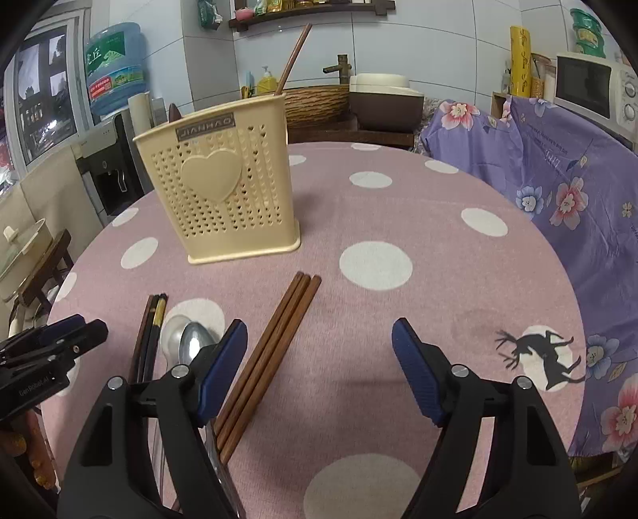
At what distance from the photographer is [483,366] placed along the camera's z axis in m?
0.140

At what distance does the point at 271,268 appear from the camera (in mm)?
241

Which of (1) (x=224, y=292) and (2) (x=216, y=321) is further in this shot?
(1) (x=224, y=292)

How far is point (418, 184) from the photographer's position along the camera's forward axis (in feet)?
1.194

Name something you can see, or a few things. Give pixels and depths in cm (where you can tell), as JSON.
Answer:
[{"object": "cream perforated utensil holder", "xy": [227, 179], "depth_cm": 19.5}, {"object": "microwave", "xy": [594, 88]}, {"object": "round table", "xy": [438, 279], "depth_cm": 21.1}, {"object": "purple floral cloth", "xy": [558, 179]}]

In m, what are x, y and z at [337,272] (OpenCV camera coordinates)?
(0.017, 0.014, 0.229)

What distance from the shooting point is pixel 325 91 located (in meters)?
0.663

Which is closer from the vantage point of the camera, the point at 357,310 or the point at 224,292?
the point at 357,310

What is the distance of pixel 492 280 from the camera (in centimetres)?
20.1

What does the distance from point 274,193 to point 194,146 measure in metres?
0.085

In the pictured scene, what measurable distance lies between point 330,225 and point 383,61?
3.434ft

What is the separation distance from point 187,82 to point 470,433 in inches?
43.28

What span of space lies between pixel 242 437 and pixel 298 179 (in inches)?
14.86

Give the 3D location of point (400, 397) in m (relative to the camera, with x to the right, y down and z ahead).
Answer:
(0.053, 0.092, 0.136)

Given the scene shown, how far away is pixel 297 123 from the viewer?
2.416ft

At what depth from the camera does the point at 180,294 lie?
0.723 ft

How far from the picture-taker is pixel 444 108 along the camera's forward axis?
23.60 inches

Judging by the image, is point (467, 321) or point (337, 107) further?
point (337, 107)
